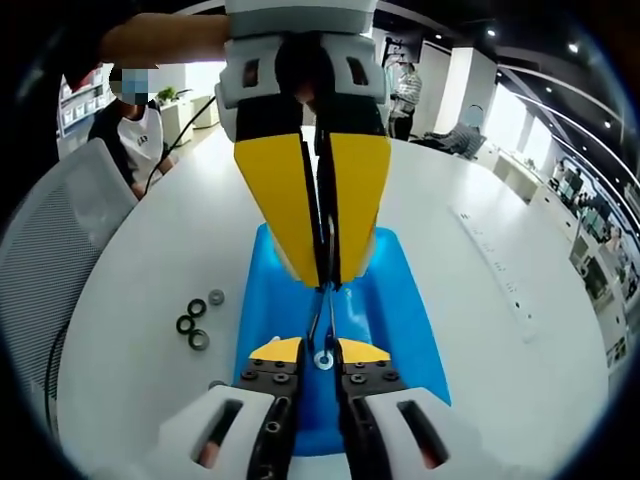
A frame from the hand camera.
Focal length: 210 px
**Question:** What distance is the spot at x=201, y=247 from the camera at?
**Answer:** Depth: 21.2 centimeters.

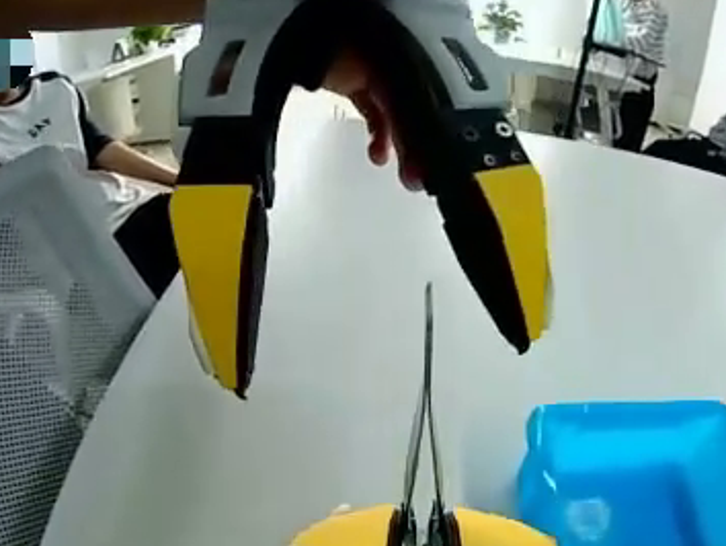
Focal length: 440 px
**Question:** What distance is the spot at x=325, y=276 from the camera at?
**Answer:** Depth: 34.6 centimeters.

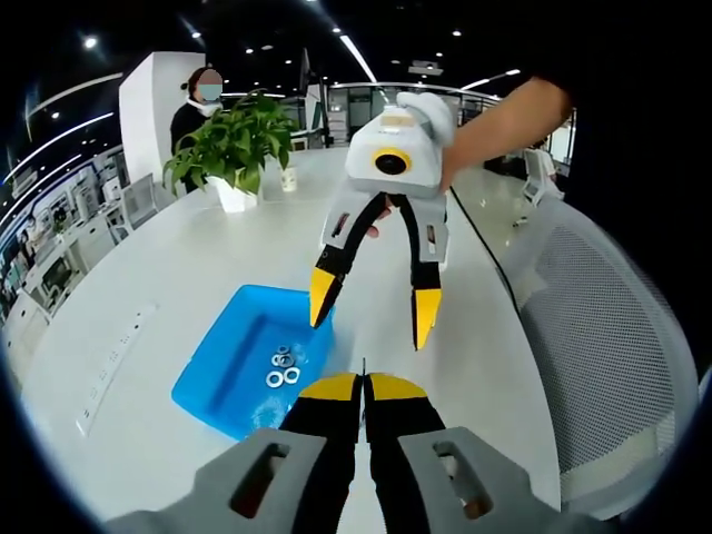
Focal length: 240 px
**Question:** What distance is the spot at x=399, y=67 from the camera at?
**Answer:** Depth: 386.5 centimeters.

